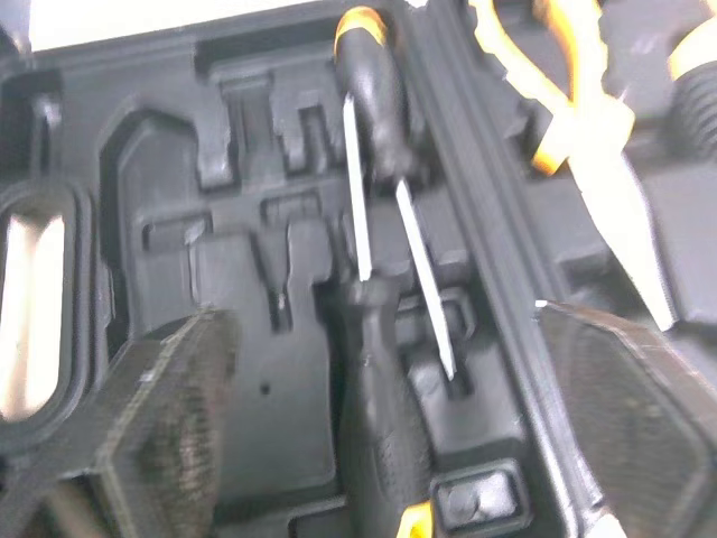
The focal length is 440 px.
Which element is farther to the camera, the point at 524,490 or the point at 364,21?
the point at 364,21

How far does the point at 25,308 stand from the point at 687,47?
0.282 m

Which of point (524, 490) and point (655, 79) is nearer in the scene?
point (524, 490)

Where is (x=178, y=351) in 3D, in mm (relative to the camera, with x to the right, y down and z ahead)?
(-29, 13, 71)

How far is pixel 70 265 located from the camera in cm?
15.9

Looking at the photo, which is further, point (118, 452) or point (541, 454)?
point (541, 454)

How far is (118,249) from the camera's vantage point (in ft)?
0.565

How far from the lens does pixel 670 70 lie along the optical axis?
7.11 inches

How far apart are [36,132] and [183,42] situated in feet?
0.254

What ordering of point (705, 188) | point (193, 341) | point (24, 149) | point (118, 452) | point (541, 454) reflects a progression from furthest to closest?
point (24, 149), point (705, 188), point (541, 454), point (193, 341), point (118, 452)

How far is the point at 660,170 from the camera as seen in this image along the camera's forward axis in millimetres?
165

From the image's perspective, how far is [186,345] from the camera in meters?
0.073

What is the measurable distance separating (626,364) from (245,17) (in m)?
0.203

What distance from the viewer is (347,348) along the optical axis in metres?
0.149

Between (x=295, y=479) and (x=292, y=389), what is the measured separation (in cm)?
2.7

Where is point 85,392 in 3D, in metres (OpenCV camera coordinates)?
(-0.089, 0.041, 0.145)

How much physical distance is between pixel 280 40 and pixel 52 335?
6.17 inches

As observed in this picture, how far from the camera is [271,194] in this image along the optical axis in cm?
18.0

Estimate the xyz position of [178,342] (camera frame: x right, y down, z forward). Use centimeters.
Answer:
(-2.9, 1.2, 7.2)

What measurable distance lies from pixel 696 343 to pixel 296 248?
14.0 centimetres

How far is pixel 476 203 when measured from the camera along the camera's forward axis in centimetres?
16.0

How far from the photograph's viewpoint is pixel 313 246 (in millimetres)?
163

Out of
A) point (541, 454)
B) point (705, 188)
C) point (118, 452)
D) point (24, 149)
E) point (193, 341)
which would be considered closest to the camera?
point (118, 452)
